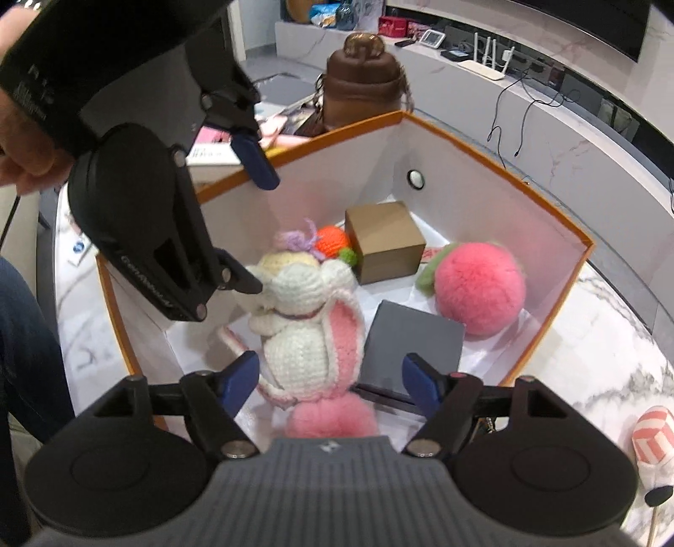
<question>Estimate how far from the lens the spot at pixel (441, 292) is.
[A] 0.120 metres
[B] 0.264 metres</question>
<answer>[B]</answer>
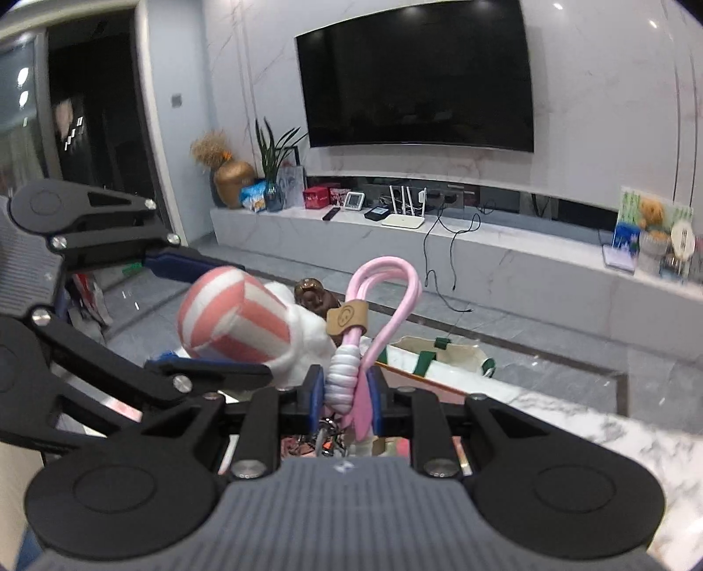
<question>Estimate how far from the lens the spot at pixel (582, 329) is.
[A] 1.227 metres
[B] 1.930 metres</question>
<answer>[A]</answer>
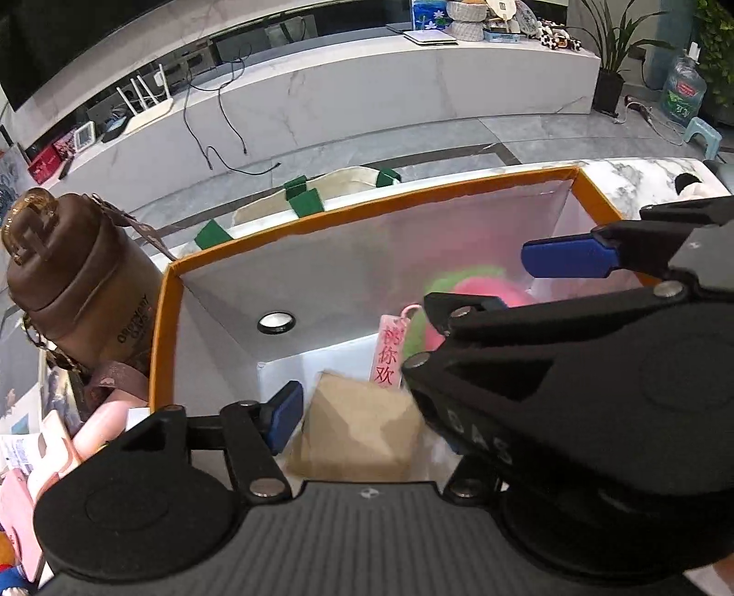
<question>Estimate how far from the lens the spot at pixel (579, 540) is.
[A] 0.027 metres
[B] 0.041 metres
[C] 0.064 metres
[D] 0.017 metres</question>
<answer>[B]</answer>
